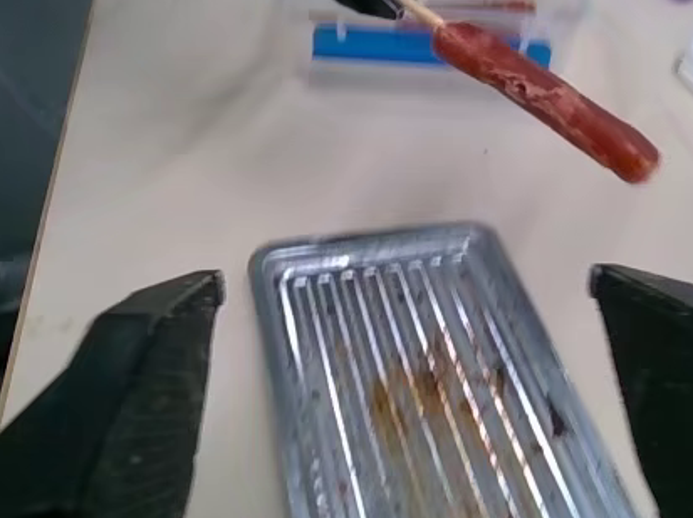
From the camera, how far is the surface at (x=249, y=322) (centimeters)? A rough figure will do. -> 33
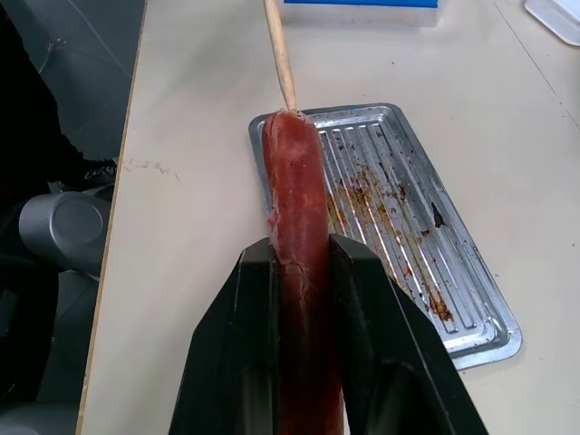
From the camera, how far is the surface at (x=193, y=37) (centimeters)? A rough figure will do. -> 39
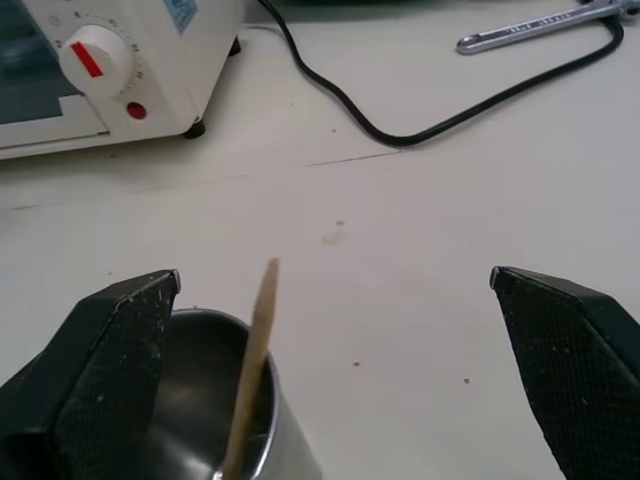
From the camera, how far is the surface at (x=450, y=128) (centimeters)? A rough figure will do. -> 29
